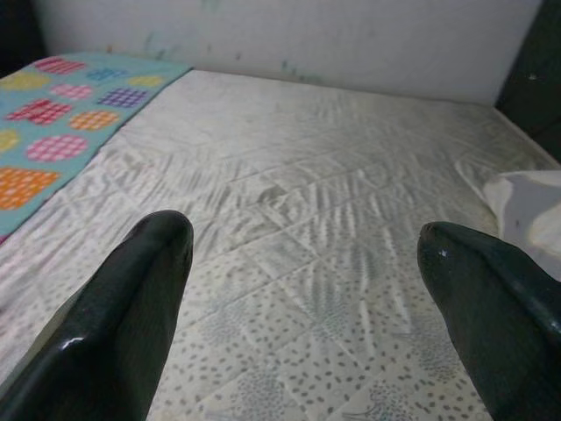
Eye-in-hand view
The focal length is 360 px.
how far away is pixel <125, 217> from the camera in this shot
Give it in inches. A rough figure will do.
25

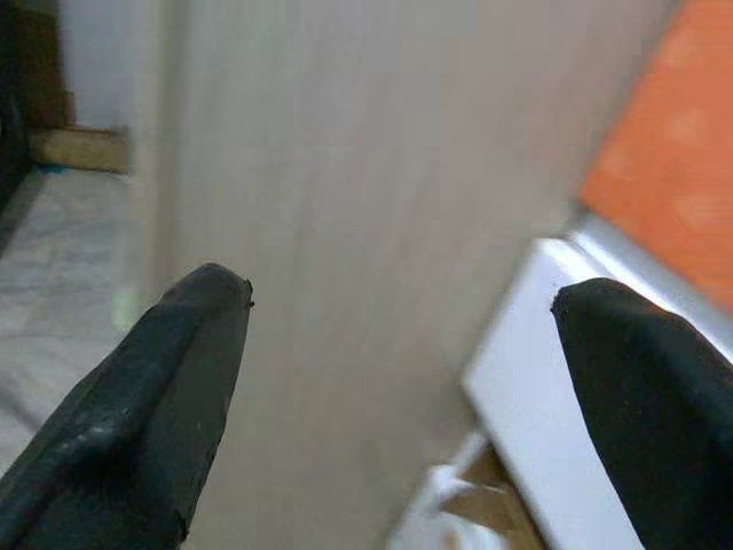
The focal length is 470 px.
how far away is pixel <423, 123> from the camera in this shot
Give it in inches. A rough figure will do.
9

